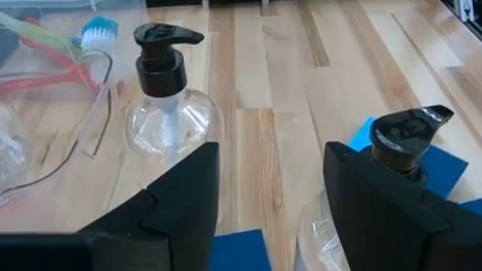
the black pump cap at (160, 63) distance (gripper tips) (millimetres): 144
